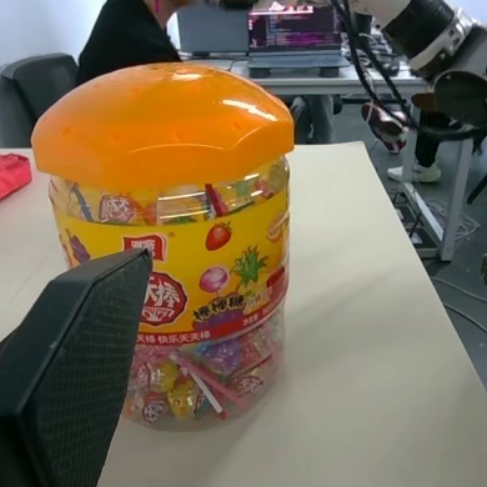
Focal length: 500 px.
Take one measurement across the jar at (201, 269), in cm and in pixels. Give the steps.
Physical size ≈ 20.6 cm
Edge pixels: (142, 67), (243, 410)
Size in the image = √((243 − 142)² + (410 − 67)²) = 358 px
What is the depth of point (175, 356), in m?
0.264
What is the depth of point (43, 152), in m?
0.225
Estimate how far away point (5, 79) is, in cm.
97.6
